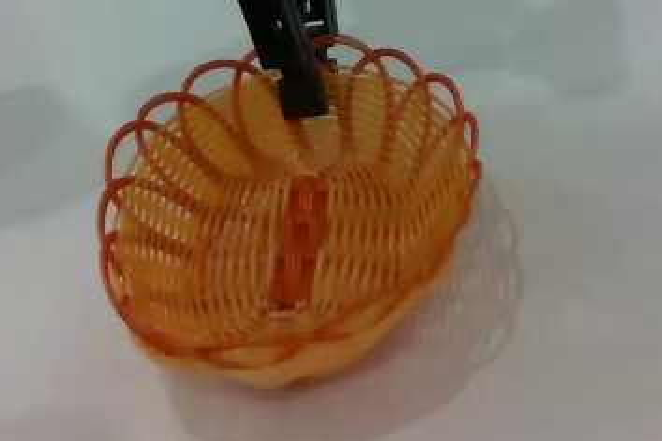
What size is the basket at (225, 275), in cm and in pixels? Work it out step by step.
Physical span ≈ 14.1 cm
Opposite edges: (101, 255), (479, 172)
Apparent span = √((479 - 101)² + (255 - 172)²) = 387 px
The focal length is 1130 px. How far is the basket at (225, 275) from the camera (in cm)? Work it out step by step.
Distance = focal length × physical span / apparent span = 1130 × 14.1 / 387 = 41.2 cm
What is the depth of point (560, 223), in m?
0.462
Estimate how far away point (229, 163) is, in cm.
46.9
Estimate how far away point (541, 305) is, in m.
0.421
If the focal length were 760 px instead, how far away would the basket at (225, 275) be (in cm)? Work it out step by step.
Distance = focal length × physical span / apparent span = 760 × 14.1 / 387 = 27.7 cm
